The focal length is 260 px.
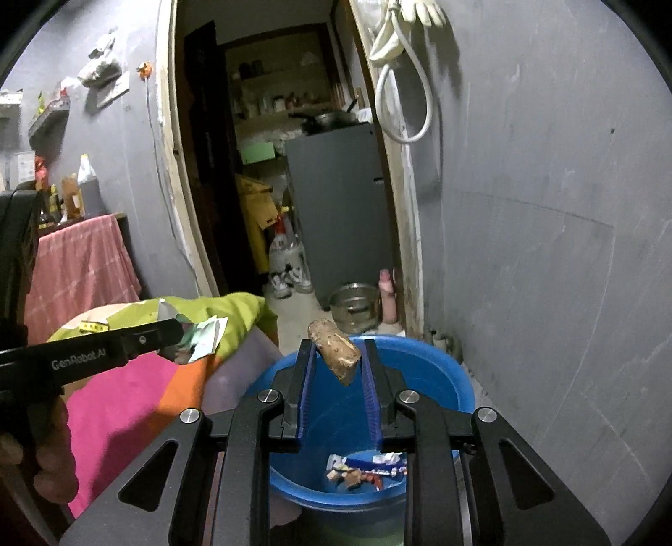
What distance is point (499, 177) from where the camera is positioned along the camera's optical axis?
450mm

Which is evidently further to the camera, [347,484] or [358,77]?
[358,77]

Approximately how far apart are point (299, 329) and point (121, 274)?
2.745 ft

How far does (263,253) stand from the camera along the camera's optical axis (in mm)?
1717

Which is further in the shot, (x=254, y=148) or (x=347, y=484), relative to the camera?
(x=254, y=148)

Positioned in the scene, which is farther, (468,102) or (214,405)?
(468,102)

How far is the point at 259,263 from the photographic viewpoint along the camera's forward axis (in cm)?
169.4

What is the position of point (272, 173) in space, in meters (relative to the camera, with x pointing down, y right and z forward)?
(-0.785, -0.450, 1.759)

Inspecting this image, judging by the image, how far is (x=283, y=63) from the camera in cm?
151.3

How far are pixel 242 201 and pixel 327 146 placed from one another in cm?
75.1

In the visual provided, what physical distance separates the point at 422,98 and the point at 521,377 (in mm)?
824

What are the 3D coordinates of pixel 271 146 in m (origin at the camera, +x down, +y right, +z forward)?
(-0.970, -0.445, 1.662)

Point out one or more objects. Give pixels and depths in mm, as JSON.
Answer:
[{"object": "steel bowl", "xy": [353, 302], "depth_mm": 1115}, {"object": "blue snack wrapper", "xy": [366, 466], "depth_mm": 389}, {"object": "brown cork-like chunk", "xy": [336, 355], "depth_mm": 114}]

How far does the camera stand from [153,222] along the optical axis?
698 millimetres

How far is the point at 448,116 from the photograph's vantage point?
55.6cm

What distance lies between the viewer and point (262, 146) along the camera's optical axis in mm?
1663

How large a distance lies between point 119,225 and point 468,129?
1.125 metres

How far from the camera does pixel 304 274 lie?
1639 mm
